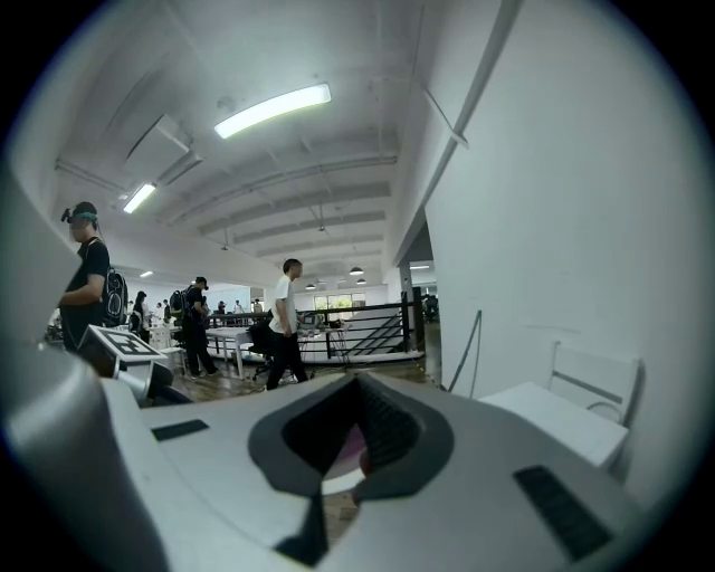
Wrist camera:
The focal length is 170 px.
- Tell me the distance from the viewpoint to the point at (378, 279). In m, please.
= 4.68
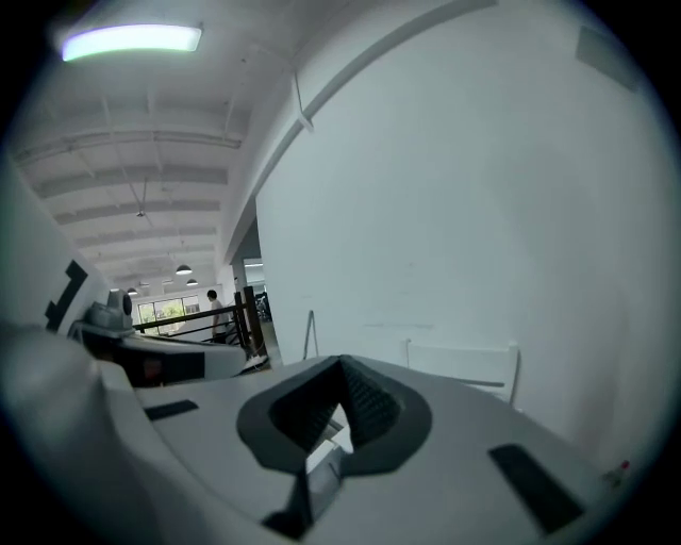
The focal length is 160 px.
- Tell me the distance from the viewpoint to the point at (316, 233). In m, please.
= 0.78
